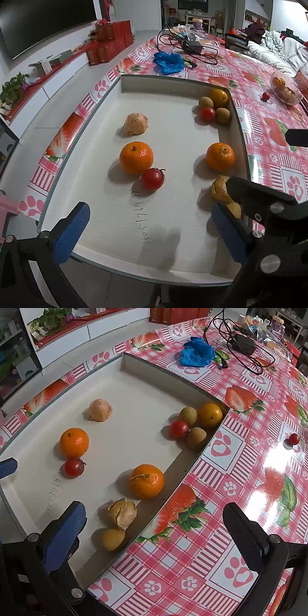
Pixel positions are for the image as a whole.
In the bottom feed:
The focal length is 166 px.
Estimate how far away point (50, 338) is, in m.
0.915
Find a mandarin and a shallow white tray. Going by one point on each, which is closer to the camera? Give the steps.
Mandarin: pixel (146, 480), depth: about 15.8 cm
Shallow white tray: pixel (151, 384), depth: about 25.8 cm
Compare the depths: 15.8 < 25.8
Closer to the camera: mandarin
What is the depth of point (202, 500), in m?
0.182
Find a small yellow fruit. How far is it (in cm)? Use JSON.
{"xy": [112, 539], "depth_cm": 13.7}
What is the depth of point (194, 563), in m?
0.149
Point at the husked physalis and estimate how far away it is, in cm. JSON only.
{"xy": [121, 512], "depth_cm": 14.6}
